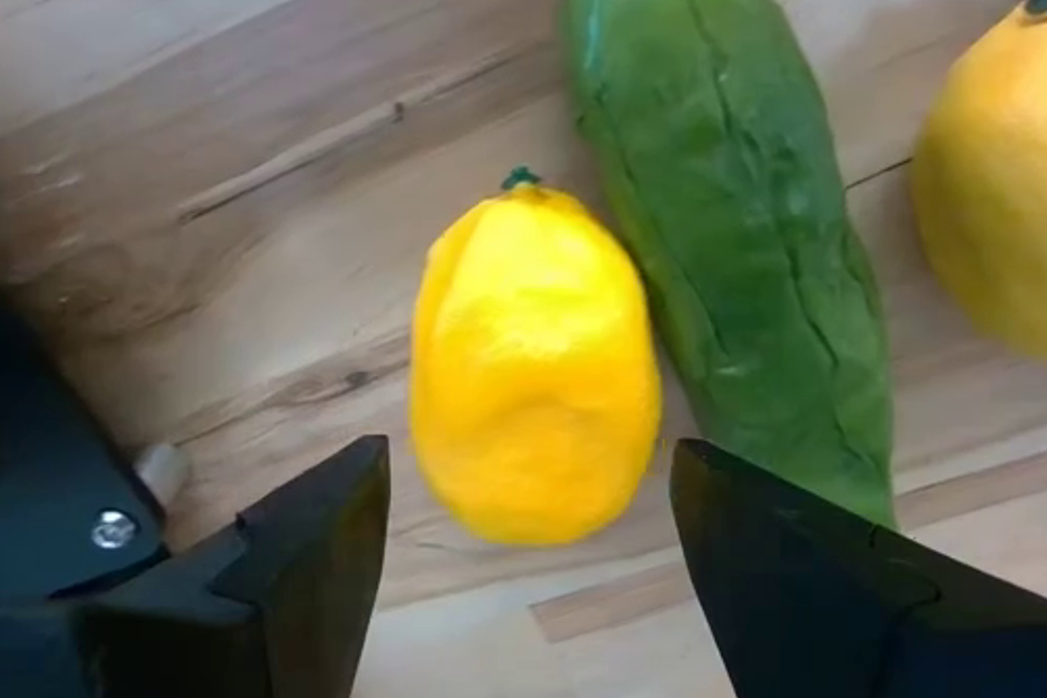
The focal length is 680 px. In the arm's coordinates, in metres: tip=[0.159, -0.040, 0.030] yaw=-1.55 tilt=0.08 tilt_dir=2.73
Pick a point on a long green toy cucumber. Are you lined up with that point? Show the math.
Long green toy cucumber: pixel (742, 243)
Spot straight below the gripper: (542, 423)
Gap right in the image ~ 0.032 m
Gap up in the image ~ 0.034 m
Image right, in the arm's axes = (cos(yaw), sin(yaw)) = (cos(-1.55), sin(-1.55)) = (0.021, -1.000)
Image up, in the arm's axes = (-sin(yaw), cos(yaw)) = (1.000, 0.021)
Move = gap right * image right + gap up * image up = 0.032 * (0.021, -1.000) + 0.034 * (1.000, 0.021) = (0.035, -0.031) m
Goal = tip + move = (0.159, -0.040) + (0.035, -0.031) = (0.194, -0.071) m
Length of the move = sqrt(0.035**2 + (-0.031)**2) = 0.047 m
Lined up (within 0.02 m)? 0.047 >= 0.02, so no
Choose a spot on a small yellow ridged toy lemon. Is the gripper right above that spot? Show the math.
Small yellow ridged toy lemon: pixel (533, 368)
Spot straight below the gripper: (542, 423)
Gap right in the image ~ -0.002 m
Gap up in the image ~ 0.012 m
Image right, in the arm's axes = (cos(yaw), sin(yaw)) = (cos(-1.55), sin(-1.55)) = (0.021, -1.000)
Image up, in the arm's axes = (-sin(yaw), cos(yaw)) = (1.000, 0.021)
Move = gap right * image right + gap up * image up = -0.002 * (0.021, -1.000) + 0.012 * (1.000, 0.021) = (0.012, 0.002) m
Goal = tip + move = (0.159, -0.040) + (0.012, 0.002) = (0.171, -0.038) m
Length of the move = sqrt(0.012**2 + 0.002**2) = 0.012 m
Lined up (within 0.02 m)? 0.012 < 0.02, so yes
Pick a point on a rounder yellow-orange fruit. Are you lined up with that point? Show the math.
Rounder yellow-orange fruit: pixel (1045, 170)
Spot straight below the gripper: (542, 423)
Gap right in the image ~ 0.070 m
Gap up in the image ~ 0.047 m
Image right, in the arm's axes = (cos(yaw), sin(yaw)) = (cos(-1.55), sin(-1.55)) = (0.021, -1.000)
Image up, in the arm's axes = (-sin(yaw), cos(yaw)) = (1.000, 0.021)
Move = gap right * image right + gap up * image up = 0.070 * (0.021, -1.000) + 0.047 * (1.000, 0.021) = (0.048, -0.069) m
Goal = tip + move = (0.159, -0.040) + (0.048, -0.069) = (0.207, -0.109) m
Length of the move = sqrt(0.048**2 + (-0.069)**2) = 0.084 m
Lined up (within 0.02 m)? 0.084 >= 0.02, so no
